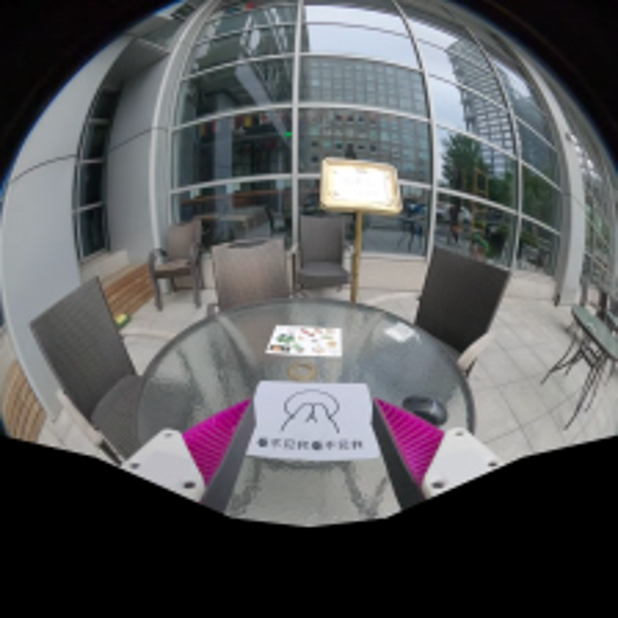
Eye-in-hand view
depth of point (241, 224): 306 cm
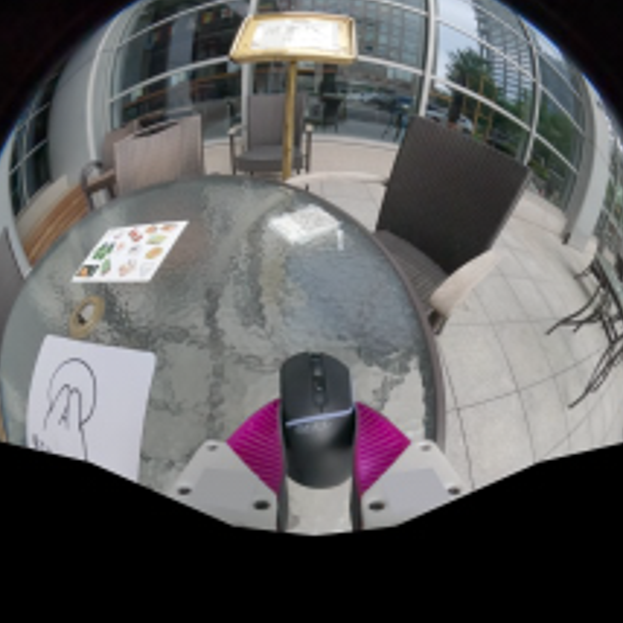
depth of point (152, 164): 91 cm
